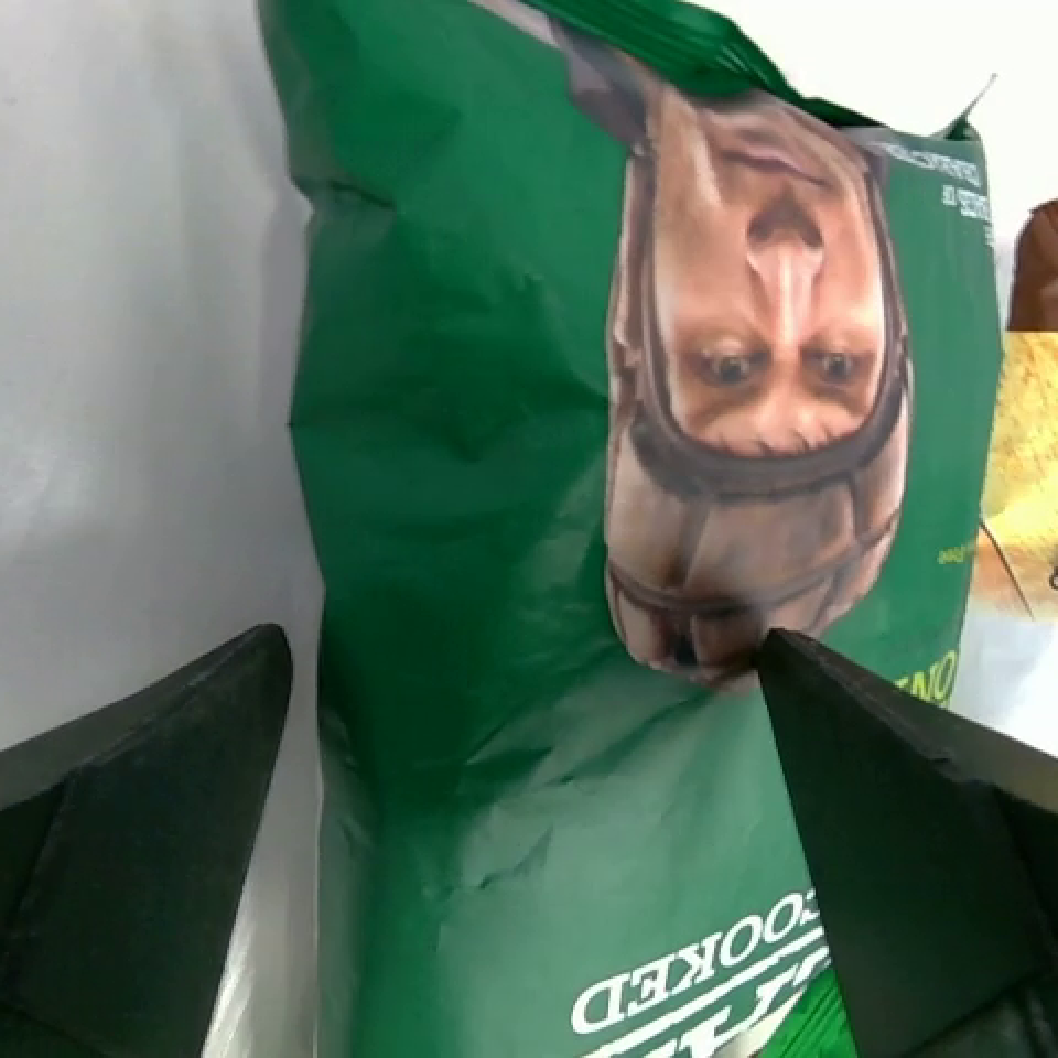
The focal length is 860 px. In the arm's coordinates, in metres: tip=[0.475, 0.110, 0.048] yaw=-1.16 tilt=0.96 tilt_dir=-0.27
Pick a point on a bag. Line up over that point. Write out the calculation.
Bag: at (649, 375)
Spot straight below the gripper: (530, 648)
Offset right in the image ≈ -0.002 m
Offset up in the image ≈ 0.046 m
Image right, in the arm's axes = (cos(yaw), sin(yaw)) = (cos(-1.16), sin(-1.16)) = (0.399, -0.917)
Image up, in the arm's axes = (-sin(yaw), cos(yaw)) = (0.917, 0.399)
Move = offset right × image right + offset up × image up = -0.002 × (0.399, -0.917) + 0.046 × (0.917, 0.399) = (0.041, 0.020) m
Goal = tip + move = (0.475, 0.110) + (0.041, 0.020) = (0.516, 0.130) m
Distance to move = √(0.041² + 0.020²) = 0.046 m
Lined up before moving (within 0.02 m)? 0.046 ≥ 0.02, so no
